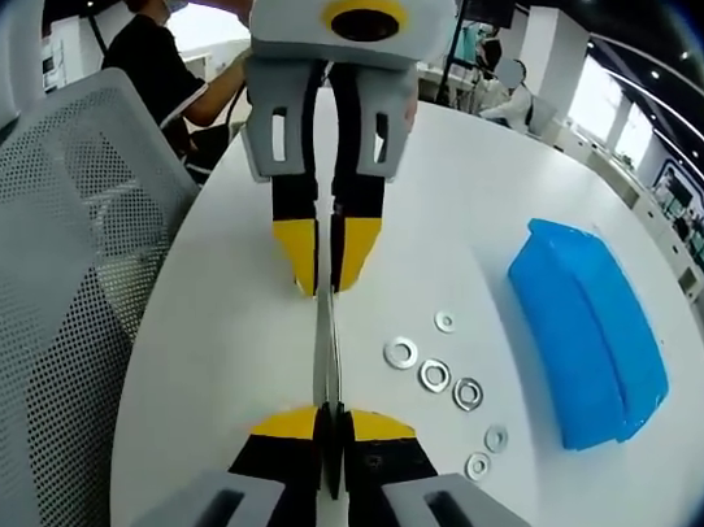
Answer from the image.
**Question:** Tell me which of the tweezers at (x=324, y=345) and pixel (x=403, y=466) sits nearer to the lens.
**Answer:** Pixel (x=403, y=466).

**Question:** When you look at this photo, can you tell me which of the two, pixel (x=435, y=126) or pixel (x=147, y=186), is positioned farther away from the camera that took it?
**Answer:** Pixel (x=435, y=126).

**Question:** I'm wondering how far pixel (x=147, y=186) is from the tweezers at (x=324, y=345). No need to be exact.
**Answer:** Approx. 20 cm.

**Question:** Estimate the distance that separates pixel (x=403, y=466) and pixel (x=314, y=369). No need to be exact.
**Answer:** Approx. 8 cm.

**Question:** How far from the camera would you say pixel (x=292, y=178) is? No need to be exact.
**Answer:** Approx. 12 cm.

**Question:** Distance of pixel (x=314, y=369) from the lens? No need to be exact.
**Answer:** Approx. 13 cm.

